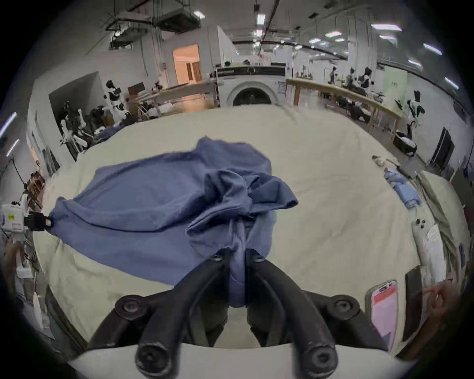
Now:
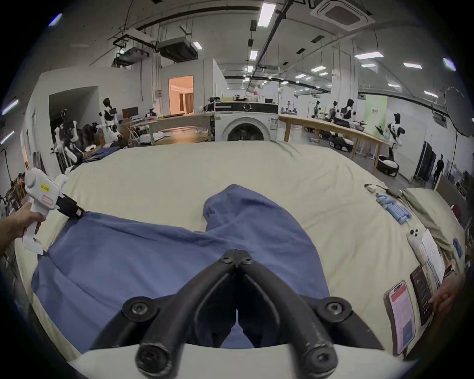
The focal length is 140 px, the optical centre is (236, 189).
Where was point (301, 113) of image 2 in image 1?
[317, 78]
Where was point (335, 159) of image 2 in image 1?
[343, 125]
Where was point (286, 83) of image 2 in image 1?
[300, 47]
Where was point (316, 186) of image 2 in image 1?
[313, 151]
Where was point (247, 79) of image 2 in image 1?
[258, 44]
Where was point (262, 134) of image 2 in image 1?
[269, 98]
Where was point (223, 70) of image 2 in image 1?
[231, 35]
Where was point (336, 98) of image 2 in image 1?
[353, 66]
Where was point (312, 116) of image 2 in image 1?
[329, 82]
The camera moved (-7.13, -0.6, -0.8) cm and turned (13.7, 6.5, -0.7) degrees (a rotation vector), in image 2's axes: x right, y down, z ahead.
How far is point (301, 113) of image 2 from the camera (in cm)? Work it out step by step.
Match in image 1: (317, 78)
Lens distortion: too large to triangulate
Depth by eye: about 608.5 cm
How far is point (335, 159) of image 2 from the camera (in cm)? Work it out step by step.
Match in image 1: (343, 125)
Lens distortion: too large to triangulate
Depth by eye: about 64.4 cm
